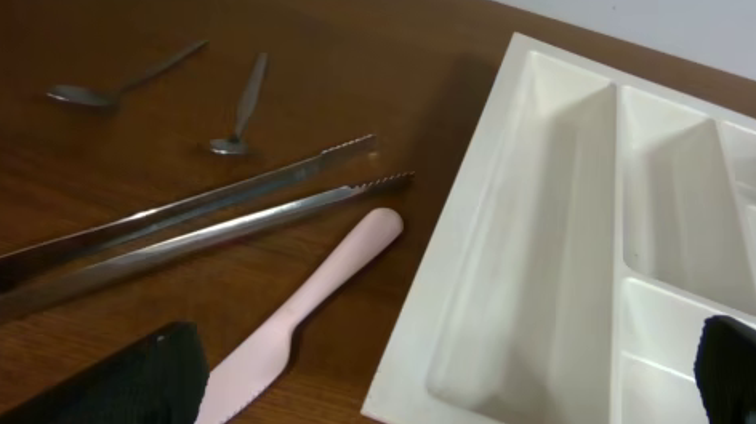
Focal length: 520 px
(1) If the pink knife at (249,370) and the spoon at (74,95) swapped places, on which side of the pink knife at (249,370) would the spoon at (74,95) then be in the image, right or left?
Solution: right
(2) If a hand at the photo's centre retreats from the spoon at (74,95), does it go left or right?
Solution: right
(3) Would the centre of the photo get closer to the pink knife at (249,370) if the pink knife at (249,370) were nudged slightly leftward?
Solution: no
